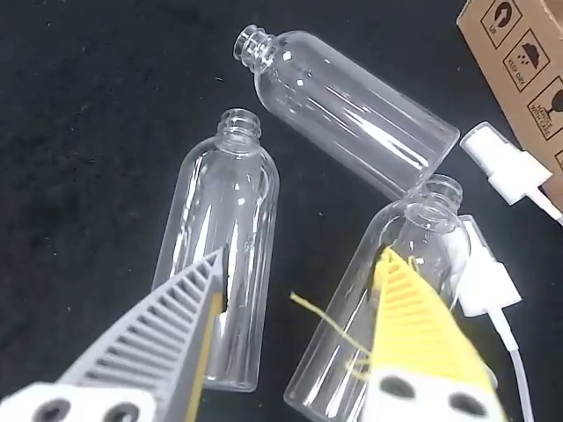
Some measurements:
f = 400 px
Depth reading at the box near (528, 62)?
Its depth is about 21.6 cm.

Less than 10 cm between the lens and the loose spray tops near (505, 166)?
nope

Looking at this photo, would you say the point at (236, 357) is nearer to the camera than the point at (18, 61)?
yep

Estimate the camera's range to the point at (266, 316).
Its depth is about 17.2 cm.

From the camera, how far is the point at (412, 14)?
26.2 cm, roughly.

The point at (383, 207) and the point at (219, 33): how much farther off is the second one?
Just about 5.7 cm.

